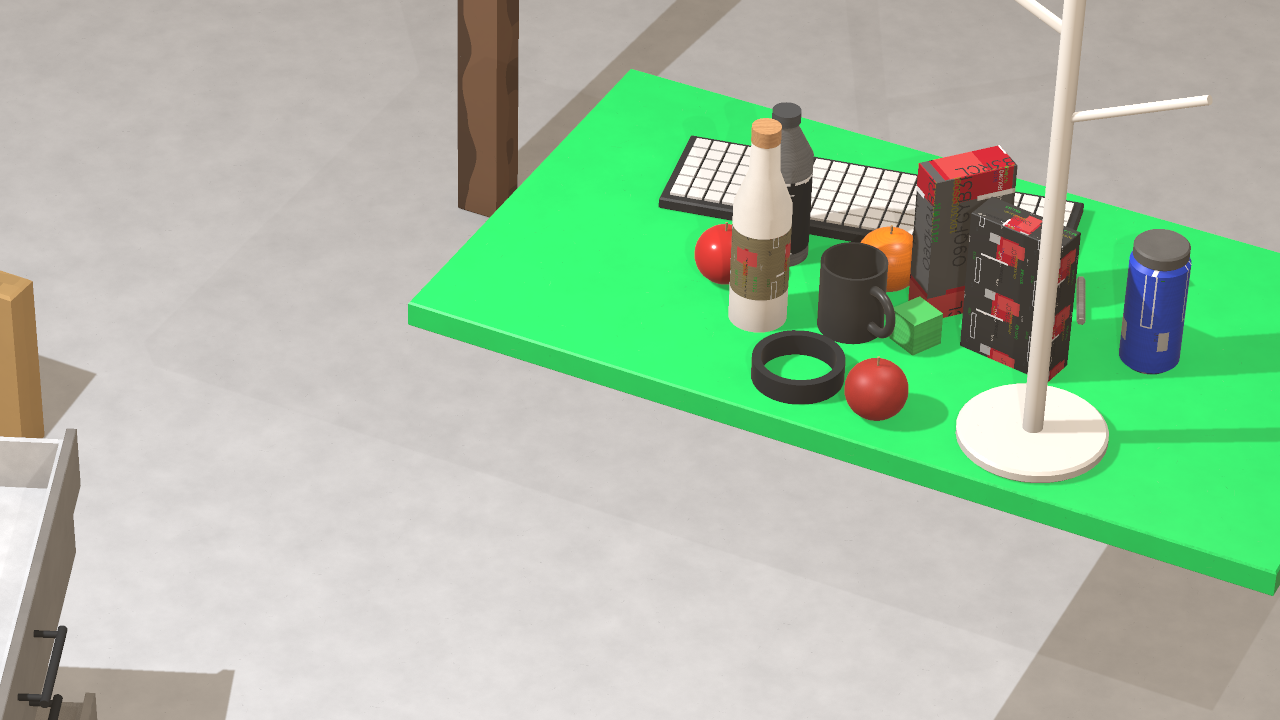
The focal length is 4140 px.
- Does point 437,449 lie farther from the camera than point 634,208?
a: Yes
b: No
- a
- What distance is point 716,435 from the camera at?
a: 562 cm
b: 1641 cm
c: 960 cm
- a
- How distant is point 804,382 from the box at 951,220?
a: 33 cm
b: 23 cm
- b
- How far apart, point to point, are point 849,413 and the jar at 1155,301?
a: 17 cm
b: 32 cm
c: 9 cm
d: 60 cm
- b
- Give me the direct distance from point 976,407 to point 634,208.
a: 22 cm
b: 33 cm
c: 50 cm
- c
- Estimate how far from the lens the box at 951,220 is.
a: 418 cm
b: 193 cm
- a
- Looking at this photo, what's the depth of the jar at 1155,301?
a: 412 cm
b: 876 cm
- a
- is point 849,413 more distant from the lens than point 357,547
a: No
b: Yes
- a
